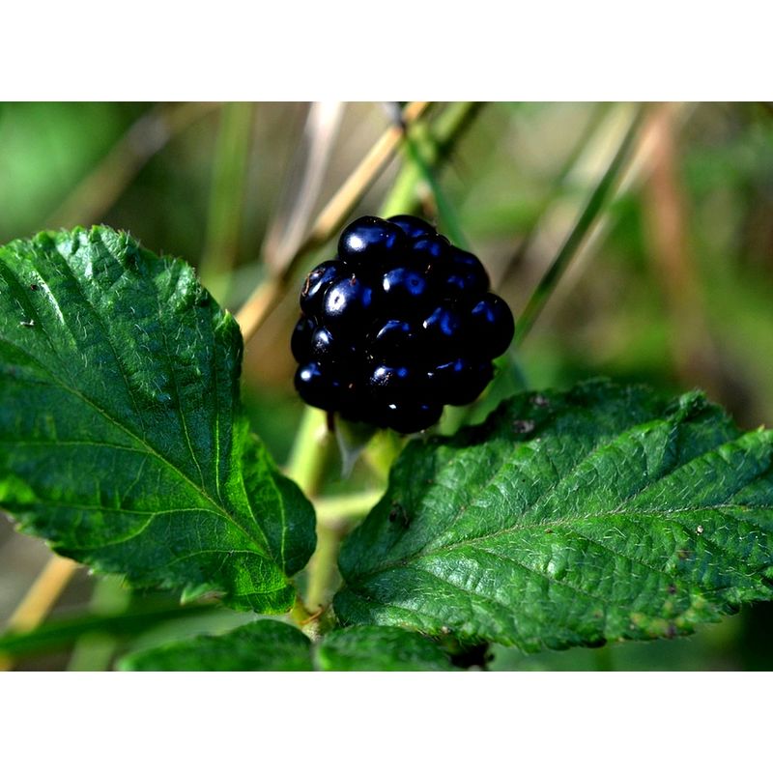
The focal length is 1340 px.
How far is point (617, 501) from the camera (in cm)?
10.1
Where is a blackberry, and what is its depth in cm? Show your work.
Location: (397, 327)
Edge pixels: (300, 396), (480, 265)
Size in the image = √((480 − 300)² + (396 − 265)²) = 223 px
True size ≈ 1.7 cm
Depth = focal length × true size ÷ size in the image = 1340 × 1.7 ÷ 223 = 10.2 cm
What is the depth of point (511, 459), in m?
0.104
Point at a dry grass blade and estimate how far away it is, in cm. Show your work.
Location: (327, 220)
Edge pixels: (242, 334), (421, 102)
Size in the image = √((421 − 242)² + (334 − 102)²) = 293 px
True size ≈ 3.0 cm
Depth = focal length × true size ÷ size in the image = 1340 × 3.0 ÷ 293 = 13.7 cm
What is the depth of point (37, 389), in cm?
9.5
